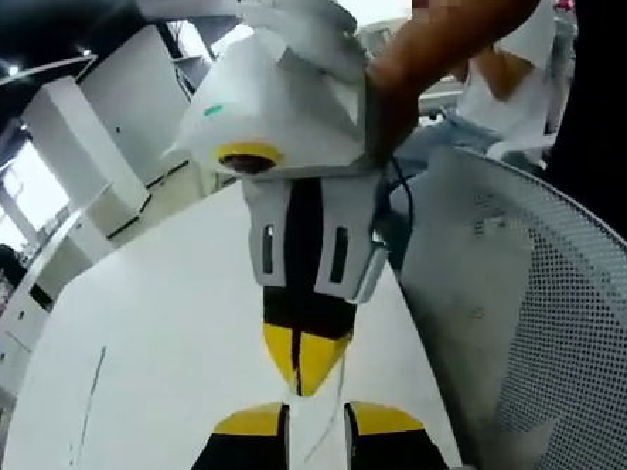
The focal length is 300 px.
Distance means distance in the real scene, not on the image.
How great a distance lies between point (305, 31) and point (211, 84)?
1.52 inches

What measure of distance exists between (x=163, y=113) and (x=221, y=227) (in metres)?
4.442

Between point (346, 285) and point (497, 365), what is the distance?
6.79 inches

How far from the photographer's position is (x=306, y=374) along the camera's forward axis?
155 mm

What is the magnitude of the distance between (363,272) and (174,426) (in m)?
0.343

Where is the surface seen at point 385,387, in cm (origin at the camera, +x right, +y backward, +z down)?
(7.0, -25.6, 14.4)

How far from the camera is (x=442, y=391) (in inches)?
9.96

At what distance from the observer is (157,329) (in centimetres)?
46.5

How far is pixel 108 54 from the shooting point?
3280 millimetres

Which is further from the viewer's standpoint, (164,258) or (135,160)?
(135,160)

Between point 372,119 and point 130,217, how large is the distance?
4.166 metres

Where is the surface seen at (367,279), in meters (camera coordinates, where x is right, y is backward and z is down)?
(0.026, -0.141, 0.021)

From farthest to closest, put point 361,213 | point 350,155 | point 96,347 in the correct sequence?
point 96,347, point 361,213, point 350,155

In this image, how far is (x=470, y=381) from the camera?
227 millimetres

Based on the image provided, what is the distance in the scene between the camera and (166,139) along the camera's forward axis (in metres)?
4.227

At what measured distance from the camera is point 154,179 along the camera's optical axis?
4.478 m

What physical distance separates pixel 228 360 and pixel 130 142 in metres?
5.089

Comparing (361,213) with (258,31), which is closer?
(258,31)

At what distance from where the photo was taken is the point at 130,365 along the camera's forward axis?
1.375ft

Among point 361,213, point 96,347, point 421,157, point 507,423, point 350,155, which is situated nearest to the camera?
point 350,155

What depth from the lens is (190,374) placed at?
0.360 metres

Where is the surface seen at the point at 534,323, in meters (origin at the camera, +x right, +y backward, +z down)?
(0.162, -0.169, 0.060)

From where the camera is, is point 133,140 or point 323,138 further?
point 133,140
